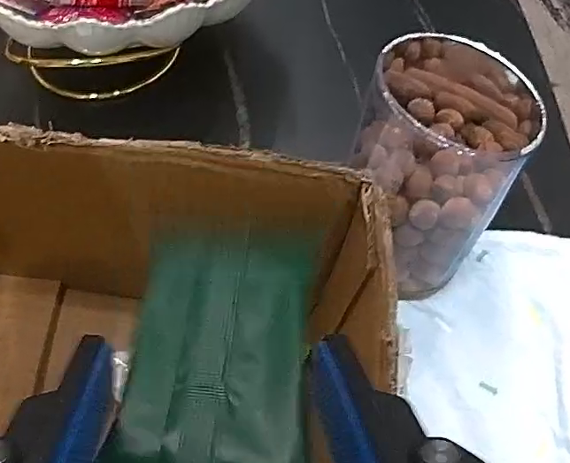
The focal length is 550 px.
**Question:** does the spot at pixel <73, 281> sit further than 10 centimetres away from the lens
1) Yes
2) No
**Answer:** 1)

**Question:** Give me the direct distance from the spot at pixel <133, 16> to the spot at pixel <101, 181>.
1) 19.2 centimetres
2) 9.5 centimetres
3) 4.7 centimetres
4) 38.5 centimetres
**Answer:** 1)

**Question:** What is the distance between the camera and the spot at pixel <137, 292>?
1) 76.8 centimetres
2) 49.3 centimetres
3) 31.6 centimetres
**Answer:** 3)

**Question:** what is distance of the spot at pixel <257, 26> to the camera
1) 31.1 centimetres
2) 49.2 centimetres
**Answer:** 2)

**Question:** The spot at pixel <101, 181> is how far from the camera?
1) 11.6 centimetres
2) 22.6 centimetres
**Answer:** 2)

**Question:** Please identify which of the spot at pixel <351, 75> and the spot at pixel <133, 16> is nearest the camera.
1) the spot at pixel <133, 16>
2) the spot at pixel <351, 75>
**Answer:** 1)

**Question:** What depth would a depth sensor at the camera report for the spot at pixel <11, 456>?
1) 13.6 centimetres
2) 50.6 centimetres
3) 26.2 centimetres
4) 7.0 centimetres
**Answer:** 4)

